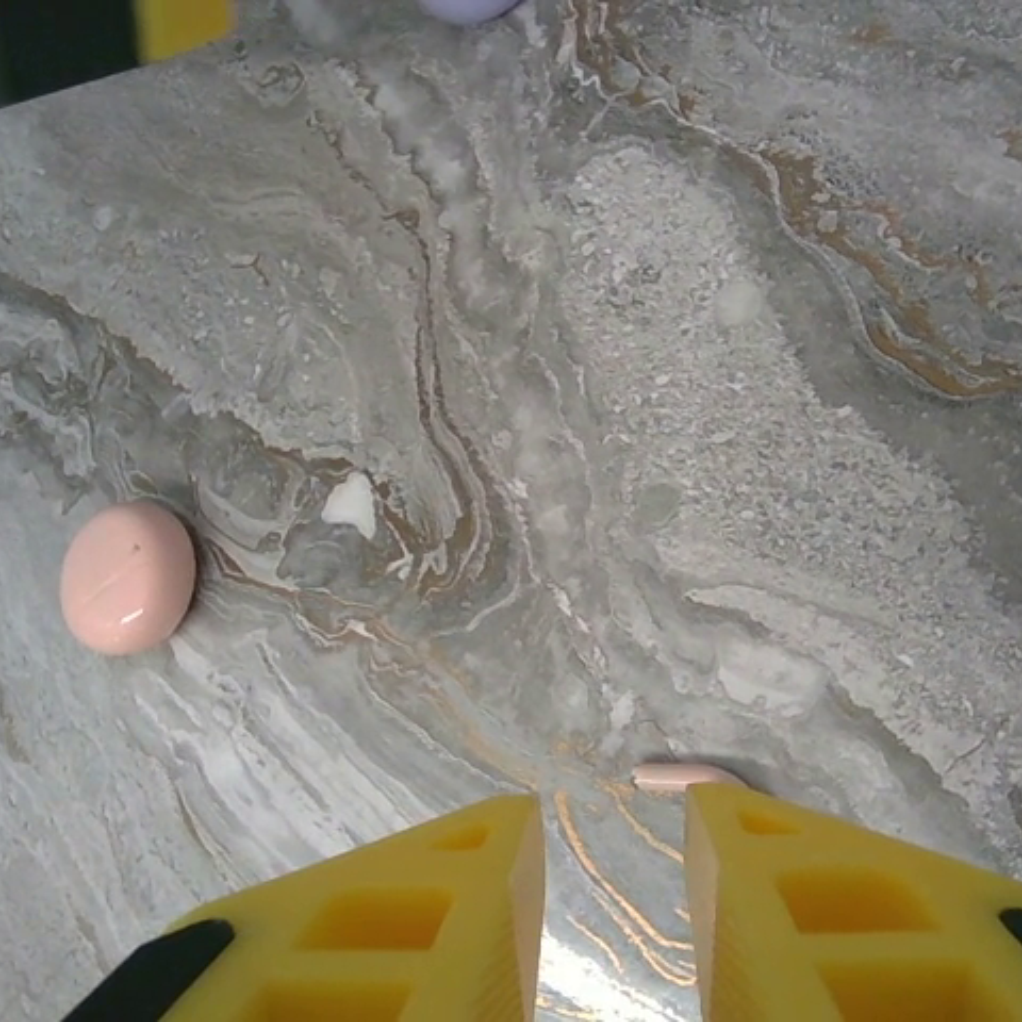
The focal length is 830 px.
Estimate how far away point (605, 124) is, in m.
0.234
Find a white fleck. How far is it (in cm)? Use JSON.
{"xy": [350, 505], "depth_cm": 25.0}
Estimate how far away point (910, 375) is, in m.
0.190
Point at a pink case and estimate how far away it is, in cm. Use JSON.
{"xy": [128, 578], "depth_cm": 25.6}
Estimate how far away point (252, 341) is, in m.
0.278
